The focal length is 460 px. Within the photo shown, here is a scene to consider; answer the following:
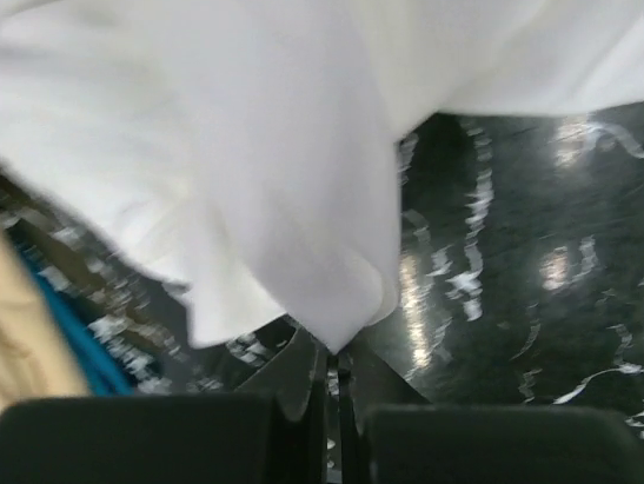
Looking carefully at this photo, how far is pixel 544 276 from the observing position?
159 millimetres

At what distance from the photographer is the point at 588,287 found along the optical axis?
157mm

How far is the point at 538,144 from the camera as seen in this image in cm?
12.9

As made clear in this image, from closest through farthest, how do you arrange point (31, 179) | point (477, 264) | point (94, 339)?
point (477, 264) → point (31, 179) → point (94, 339)

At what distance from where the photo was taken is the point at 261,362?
25.0 centimetres

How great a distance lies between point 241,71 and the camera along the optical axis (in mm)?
132

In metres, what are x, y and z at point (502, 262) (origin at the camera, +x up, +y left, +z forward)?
(-0.007, -0.064, 0.160)

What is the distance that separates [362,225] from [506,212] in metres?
0.05

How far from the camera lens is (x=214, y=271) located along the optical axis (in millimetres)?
182

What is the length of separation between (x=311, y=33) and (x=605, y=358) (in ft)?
0.54

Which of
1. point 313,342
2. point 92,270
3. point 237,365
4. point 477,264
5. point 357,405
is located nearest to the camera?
point 357,405

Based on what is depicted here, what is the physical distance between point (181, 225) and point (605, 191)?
0.15 meters

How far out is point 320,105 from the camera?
0.13 m

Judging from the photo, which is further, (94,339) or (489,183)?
(94,339)

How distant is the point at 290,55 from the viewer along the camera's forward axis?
125 millimetres

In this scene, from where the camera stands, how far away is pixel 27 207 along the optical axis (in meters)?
0.21

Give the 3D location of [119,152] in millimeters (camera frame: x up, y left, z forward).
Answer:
(32, 72, 168)

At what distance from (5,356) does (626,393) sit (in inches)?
12.33

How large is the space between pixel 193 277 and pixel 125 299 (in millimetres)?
77

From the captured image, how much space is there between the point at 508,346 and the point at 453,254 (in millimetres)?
55

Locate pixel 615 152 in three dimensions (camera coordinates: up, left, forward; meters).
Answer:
(0.025, -0.082, 0.124)

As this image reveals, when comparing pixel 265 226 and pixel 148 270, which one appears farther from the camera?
pixel 148 270

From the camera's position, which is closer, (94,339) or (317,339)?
(317,339)
